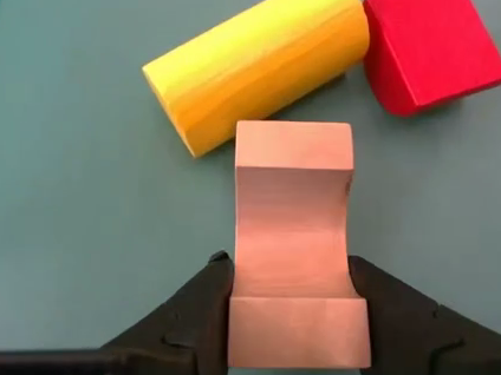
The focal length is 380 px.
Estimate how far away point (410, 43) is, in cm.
11.0
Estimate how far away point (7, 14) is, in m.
0.14
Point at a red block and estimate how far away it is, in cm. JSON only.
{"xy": [434, 51], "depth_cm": 10.9}
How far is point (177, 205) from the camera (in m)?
0.12
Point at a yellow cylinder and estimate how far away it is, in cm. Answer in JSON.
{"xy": [258, 68], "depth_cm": 10.2}
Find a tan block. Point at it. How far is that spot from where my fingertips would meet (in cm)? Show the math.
Where the fingertips would meet: pixel (290, 272), depth: about 11.0 cm
Tan block: pixel (295, 244), depth: about 10.0 cm
Ahead = object depth - fingertip depth = 10.0 - 11.0 = -1.0 cm
Right of the fingertips: about 0.1 cm
Down from the fingertips: about -0.9 cm
Total distance = sqrt(ahead^2 + right^2 + down^2) = sqrt((-1.0)^2 + 0.1^2 + (-0.9)^2) = 1.3 cm
